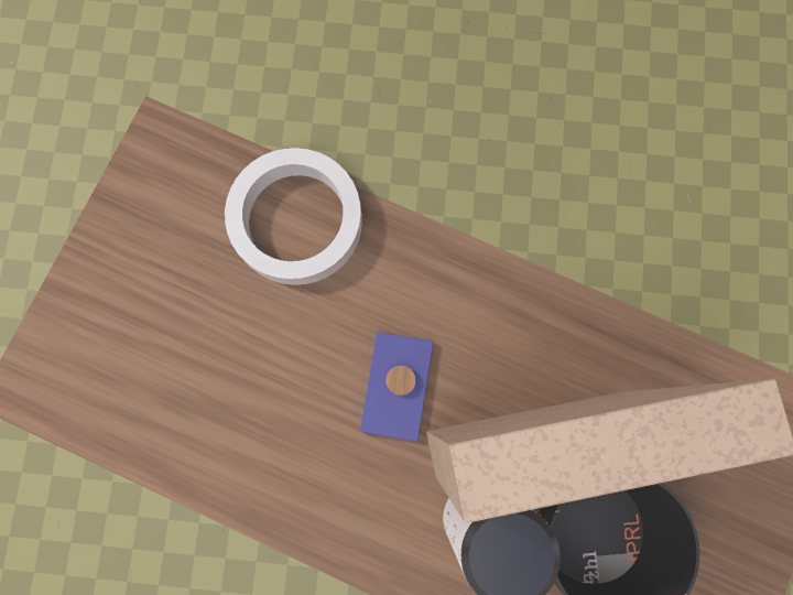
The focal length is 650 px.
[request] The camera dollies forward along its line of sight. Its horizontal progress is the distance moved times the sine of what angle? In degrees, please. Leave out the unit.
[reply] 10
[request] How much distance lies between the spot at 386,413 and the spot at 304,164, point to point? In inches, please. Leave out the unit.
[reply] 7.8
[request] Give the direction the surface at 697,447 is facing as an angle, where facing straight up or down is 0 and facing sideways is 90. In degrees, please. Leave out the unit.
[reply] 0
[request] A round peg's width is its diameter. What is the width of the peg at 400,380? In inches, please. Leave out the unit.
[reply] 0.8
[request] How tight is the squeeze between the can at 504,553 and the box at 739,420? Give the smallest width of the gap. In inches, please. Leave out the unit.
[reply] 0.3
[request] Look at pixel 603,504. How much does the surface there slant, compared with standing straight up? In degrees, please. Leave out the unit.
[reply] 90
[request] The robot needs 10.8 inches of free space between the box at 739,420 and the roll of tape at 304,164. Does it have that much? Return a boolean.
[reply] false
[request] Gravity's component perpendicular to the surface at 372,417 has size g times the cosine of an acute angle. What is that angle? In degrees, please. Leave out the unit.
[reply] 0
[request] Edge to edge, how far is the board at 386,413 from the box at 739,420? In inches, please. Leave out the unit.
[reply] 0.2
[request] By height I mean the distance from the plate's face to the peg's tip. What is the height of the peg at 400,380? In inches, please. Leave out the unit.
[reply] 0.3
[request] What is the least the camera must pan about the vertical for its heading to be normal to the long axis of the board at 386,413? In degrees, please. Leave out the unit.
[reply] 81
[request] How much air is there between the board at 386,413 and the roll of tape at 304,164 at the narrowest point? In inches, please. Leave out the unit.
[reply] 2.3
